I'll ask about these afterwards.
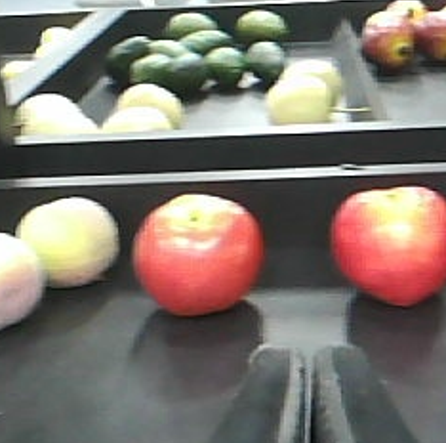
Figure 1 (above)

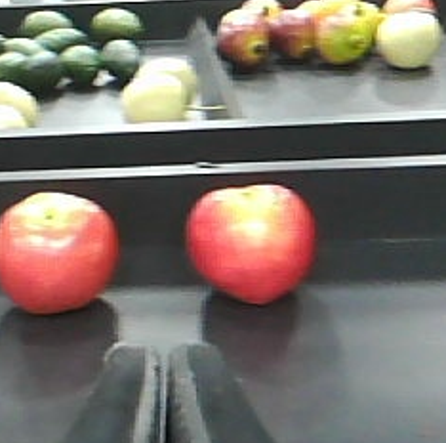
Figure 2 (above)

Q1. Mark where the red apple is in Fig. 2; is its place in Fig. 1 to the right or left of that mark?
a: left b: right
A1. b

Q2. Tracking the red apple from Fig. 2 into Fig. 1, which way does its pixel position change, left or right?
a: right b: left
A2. a

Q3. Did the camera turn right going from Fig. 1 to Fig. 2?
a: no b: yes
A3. b

